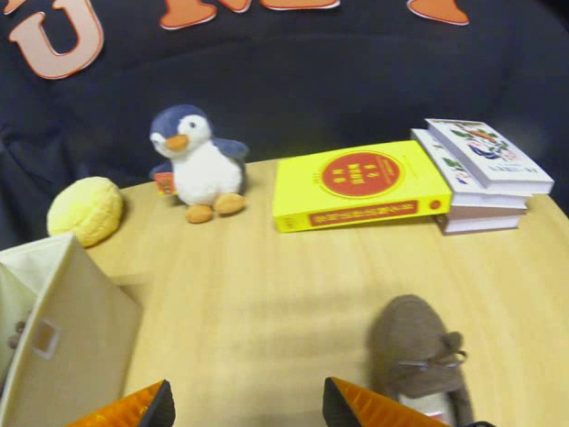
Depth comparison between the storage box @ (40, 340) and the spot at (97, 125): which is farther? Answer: spot at (97, 125)
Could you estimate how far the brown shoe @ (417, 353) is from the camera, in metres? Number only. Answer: 0.22
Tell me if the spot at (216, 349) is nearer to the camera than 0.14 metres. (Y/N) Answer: N
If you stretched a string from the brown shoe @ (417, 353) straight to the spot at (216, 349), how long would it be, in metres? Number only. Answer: 0.23
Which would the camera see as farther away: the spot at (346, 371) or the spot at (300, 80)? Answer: spot at (300, 80)
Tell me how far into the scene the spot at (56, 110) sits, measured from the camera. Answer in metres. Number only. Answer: 0.65
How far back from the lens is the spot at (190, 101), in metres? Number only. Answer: 0.64
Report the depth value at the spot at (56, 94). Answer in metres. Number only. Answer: 0.61
